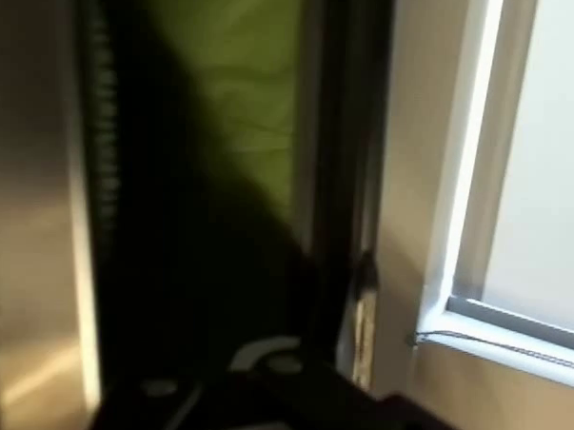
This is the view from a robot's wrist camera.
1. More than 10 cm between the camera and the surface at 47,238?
Yes.
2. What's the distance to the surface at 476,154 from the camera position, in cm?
Approx. 78.3 cm.
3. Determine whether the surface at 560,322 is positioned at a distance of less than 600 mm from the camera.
No.
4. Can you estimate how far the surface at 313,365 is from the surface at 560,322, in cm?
Approx. 74.3 cm.
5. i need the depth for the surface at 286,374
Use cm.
Approx. 11.3 cm.
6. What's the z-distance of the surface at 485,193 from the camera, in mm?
Approx. 789 mm.
